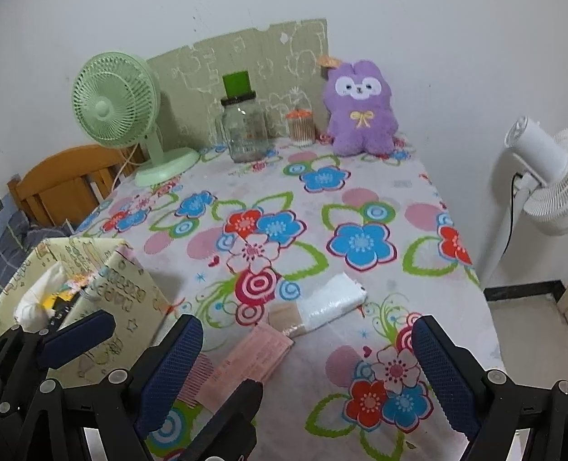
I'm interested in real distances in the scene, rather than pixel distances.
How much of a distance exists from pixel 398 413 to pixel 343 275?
0.14 metres

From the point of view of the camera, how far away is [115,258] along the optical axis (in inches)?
8.46

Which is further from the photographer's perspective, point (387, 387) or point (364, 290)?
point (364, 290)

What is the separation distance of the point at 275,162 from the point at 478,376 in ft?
1.72

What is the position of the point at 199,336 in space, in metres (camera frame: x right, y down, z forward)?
(-0.037, 0.045, 0.110)

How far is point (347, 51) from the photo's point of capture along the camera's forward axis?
1.694ft

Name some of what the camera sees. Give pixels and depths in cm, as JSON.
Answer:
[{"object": "pale yellow patterned fabric box", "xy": [127, 294], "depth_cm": 22.3}, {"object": "flat pink packet", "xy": [254, 357], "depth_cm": 21.4}, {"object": "flowered tablecloth", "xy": [354, 203], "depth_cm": 38.5}]

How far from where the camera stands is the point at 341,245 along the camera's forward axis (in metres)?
0.32

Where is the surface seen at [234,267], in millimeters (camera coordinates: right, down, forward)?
(-58, 43, 322)

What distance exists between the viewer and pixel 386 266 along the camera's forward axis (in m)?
0.28

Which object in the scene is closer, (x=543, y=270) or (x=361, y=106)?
(x=361, y=106)

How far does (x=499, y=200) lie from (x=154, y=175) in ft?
3.08

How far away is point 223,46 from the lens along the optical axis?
0.55 metres

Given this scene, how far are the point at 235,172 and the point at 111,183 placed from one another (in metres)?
0.54

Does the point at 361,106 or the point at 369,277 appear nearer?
the point at 369,277

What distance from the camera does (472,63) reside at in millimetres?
455

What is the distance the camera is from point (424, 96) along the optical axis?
53.9 centimetres

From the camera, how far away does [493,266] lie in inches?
25.54
